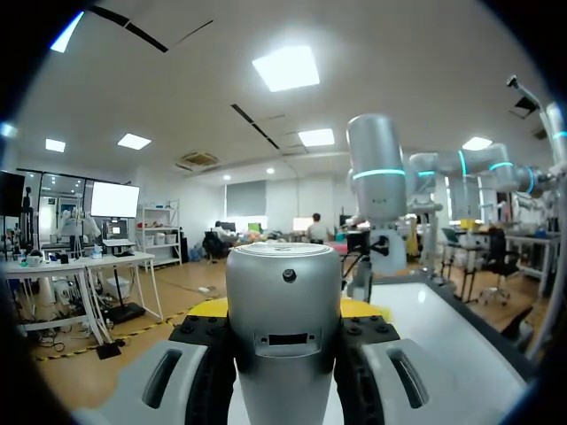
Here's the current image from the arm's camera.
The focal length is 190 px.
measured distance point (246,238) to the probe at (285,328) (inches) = 94.1
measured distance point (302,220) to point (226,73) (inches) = 163.5
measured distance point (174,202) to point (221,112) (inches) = 130.7
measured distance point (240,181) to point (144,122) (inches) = 149.3
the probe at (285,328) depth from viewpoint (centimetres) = 6.6
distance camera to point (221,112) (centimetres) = 227.7
